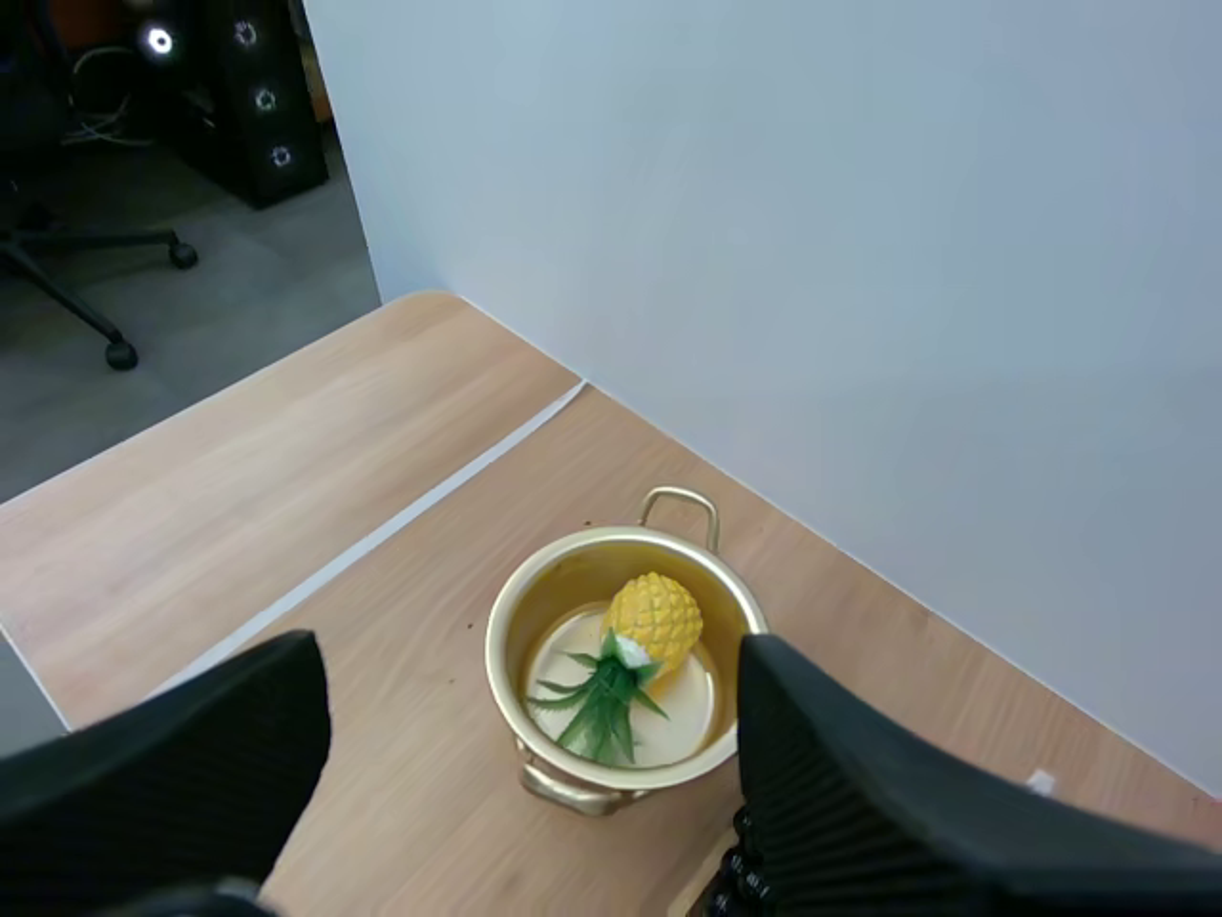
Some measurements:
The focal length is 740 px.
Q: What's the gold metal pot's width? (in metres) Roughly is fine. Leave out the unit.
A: 0.16
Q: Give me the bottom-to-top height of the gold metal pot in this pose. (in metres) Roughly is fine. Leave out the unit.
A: 0.09
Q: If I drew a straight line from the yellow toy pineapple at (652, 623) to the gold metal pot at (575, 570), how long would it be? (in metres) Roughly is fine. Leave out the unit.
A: 0.06
